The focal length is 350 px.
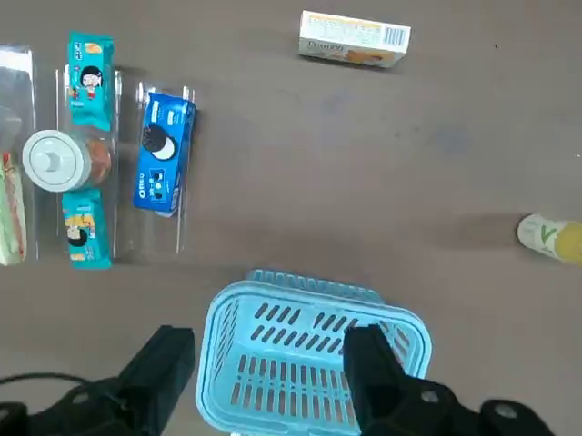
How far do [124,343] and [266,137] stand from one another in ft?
1.576

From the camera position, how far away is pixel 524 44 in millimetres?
586

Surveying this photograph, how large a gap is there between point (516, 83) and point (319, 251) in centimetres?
44.8

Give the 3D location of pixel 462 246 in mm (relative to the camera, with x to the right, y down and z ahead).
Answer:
(313, 46, 651)

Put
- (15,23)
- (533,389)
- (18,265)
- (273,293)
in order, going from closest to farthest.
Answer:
(273,293), (15,23), (18,265), (533,389)

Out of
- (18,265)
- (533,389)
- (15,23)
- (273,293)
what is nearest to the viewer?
(273,293)

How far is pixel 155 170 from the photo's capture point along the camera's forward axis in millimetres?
536

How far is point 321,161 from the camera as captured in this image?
24.39 inches

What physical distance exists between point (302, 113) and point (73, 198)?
14.92 inches

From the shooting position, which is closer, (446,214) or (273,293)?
(273,293)

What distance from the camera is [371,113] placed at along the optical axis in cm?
60.5

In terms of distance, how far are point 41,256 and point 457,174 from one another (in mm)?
775

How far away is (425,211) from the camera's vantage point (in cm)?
63.8

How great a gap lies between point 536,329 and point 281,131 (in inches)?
24.55

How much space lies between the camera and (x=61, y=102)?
59.5 cm

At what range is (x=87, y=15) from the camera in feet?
1.872

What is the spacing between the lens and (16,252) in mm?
472

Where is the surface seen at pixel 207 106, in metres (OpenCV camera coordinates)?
(-0.147, -0.197, 0.600)

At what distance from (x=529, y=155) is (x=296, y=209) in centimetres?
42.7

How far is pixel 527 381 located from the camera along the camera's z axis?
0.704 metres

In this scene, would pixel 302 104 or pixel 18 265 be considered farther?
pixel 18 265

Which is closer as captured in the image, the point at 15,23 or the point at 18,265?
the point at 15,23

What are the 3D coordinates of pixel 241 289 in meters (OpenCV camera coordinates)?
(-0.071, 0.092, 0.479)
